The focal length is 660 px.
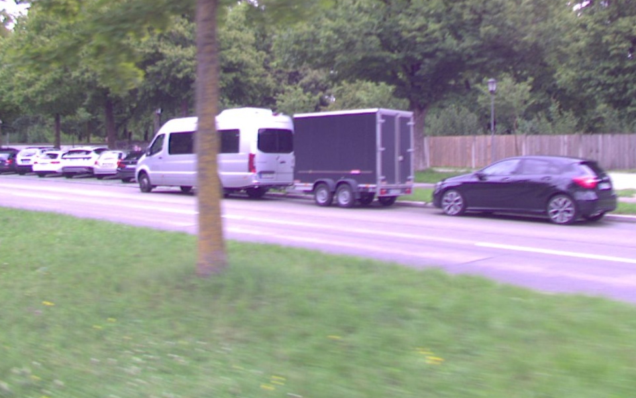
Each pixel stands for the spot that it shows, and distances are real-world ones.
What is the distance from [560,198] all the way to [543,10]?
41.4ft

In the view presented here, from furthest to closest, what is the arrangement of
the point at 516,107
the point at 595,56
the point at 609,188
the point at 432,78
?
the point at 595,56, the point at 516,107, the point at 432,78, the point at 609,188

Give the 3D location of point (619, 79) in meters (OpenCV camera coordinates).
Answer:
(16.20, -6.17, 34.25)

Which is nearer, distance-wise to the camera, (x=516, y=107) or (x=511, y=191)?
(x=511, y=191)

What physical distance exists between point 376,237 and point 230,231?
273 cm

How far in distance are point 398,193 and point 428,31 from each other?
6.34m

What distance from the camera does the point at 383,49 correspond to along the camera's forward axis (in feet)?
81.3

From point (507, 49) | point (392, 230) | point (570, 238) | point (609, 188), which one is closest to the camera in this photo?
point (570, 238)

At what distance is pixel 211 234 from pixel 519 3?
1566 centimetres

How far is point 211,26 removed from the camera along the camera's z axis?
19.2 ft

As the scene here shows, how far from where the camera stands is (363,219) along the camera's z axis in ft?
49.4

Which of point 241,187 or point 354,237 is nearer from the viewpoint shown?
point 354,237

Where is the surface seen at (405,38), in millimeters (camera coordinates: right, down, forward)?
(3148, -5576, 23168)

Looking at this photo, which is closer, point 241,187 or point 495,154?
point 241,187

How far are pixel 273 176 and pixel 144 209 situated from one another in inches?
164

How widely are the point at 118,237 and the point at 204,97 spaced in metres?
4.81

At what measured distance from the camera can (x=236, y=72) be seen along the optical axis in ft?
116

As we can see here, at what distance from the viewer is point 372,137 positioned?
17.1 meters

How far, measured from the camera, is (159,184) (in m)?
23.8

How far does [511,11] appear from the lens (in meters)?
21.3

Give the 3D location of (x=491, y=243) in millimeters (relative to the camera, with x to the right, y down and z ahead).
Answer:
(2820, 702, 10666)

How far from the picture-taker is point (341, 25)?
839 inches

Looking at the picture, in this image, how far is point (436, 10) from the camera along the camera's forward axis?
21072 millimetres
